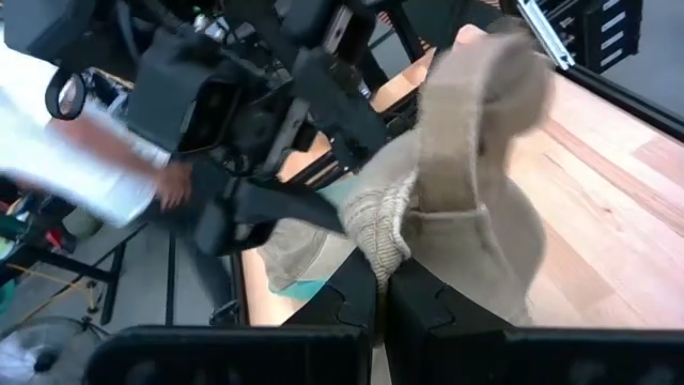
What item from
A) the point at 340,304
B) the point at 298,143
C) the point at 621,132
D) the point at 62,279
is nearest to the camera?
the point at 340,304

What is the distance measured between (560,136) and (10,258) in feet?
9.088

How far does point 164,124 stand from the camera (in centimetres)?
17.9

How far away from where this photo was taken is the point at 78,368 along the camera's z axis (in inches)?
86.20

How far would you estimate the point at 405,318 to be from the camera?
7.0 centimetres

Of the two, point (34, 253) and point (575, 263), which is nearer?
point (575, 263)

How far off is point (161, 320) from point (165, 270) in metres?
0.415

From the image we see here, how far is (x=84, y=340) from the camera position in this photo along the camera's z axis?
2.200 metres

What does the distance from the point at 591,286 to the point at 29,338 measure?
2813 millimetres

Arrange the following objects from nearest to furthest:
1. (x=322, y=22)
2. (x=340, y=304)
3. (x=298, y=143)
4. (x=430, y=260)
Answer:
(x=340, y=304)
(x=430, y=260)
(x=322, y=22)
(x=298, y=143)

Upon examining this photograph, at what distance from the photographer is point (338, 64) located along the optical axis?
21.3 centimetres

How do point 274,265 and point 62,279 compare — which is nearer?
point 274,265

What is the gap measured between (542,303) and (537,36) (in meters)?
0.467

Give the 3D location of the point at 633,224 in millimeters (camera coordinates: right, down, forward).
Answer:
(358, 35, 425)

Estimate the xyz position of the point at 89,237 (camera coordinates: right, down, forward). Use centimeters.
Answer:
(-267.6, 44.0, 358.0)

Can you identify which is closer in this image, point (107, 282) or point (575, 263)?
point (575, 263)

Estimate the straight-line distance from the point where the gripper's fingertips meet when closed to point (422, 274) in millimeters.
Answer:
31

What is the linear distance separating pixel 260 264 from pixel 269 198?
21.41 inches

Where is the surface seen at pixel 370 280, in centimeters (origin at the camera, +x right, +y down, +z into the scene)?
(0.6, 1.9, 7.6)

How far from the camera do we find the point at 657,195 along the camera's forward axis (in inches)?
16.83

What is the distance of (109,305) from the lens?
2.658 meters

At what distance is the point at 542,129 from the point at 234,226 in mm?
523

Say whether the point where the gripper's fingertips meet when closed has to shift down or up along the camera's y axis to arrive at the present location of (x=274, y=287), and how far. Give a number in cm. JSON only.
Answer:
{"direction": "down", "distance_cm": 13.5}

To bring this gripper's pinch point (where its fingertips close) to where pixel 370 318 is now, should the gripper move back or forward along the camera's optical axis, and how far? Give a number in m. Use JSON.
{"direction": "back", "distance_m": 0.047}

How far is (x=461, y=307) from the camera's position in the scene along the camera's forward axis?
6.4 centimetres

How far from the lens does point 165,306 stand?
231.1 cm

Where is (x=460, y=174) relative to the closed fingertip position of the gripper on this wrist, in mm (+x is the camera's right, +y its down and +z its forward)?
(25, -25, -4)
